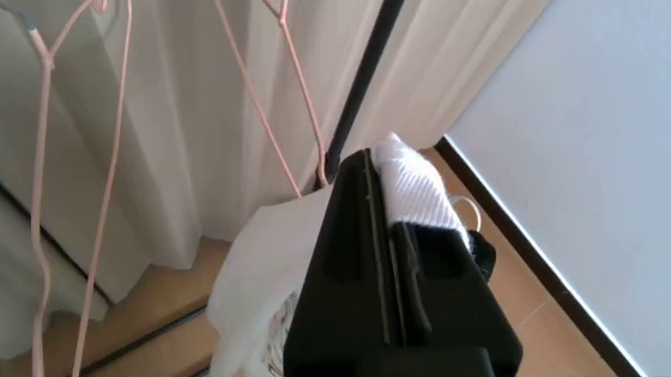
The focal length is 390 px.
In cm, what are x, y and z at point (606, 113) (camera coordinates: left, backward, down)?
(-82.8, -114.9, -23.1)

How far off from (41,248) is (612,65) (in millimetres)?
1482

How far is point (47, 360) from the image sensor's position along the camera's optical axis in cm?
107.0

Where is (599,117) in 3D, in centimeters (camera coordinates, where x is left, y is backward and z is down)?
(-82.3, -117.4, -22.0)

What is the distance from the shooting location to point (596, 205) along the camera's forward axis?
128.6cm

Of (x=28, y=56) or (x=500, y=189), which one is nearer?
(x=28, y=56)

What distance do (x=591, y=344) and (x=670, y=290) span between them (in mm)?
409

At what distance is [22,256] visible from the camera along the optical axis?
0.77 metres

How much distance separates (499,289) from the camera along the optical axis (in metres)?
1.53

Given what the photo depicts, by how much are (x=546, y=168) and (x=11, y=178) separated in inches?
58.57

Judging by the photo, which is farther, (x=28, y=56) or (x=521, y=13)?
(x=521, y=13)

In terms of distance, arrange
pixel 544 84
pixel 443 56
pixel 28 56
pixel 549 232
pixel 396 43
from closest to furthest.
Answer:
pixel 28 56, pixel 396 43, pixel 443 56, pixel 544 84, pixel 549 232

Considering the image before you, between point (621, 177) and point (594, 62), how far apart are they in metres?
0.37

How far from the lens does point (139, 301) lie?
1.20 meters

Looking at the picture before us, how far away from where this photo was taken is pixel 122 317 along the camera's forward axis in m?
1.16

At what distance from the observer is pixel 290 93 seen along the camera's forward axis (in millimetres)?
885

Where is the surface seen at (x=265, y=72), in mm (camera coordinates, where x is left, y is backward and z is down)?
(134, -747, -223)

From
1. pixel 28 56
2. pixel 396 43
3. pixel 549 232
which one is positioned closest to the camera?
pixel 28 56

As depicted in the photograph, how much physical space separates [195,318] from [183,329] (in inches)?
1.70

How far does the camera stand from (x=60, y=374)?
41.84 inches

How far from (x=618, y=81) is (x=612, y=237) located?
0.53m

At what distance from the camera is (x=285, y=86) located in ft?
2.84
